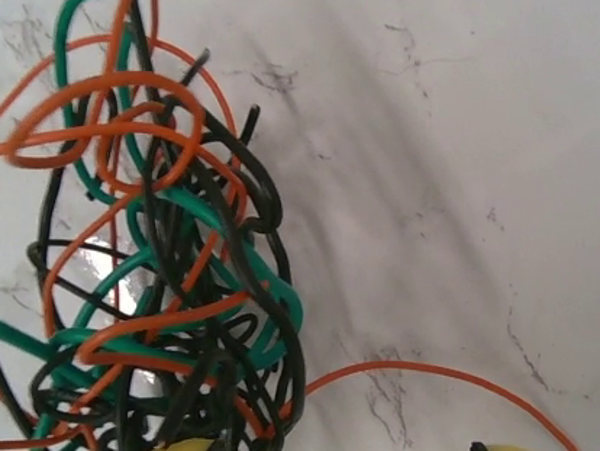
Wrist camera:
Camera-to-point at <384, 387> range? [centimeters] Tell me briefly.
The camera depth at the point at <384, 387> is 15.1 cm.
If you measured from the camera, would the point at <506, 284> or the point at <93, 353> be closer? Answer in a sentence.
Between the point at <506, 284> and the point at <93, 353>, the one closer to the camera is the point at <93, 353>.
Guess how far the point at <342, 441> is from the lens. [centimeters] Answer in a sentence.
The camera is separated from the point at <342, 441> by 15.2 cm.
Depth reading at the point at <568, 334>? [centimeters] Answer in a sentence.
The camera sees the point at <568, 334> at a depth of 14.1 cm.
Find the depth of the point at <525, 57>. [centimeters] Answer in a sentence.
The point at <525, 57> has a depth from the camera of 15.1 cm.
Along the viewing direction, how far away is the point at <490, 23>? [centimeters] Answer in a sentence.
Seen from the camera, the point at <490, 23> lies at a depth of 15.4 cm.
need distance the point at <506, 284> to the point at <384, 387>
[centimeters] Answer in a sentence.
The Euclidean distance from the point at <506, 284> to the point at <384, 387> measures 4.2 cm.
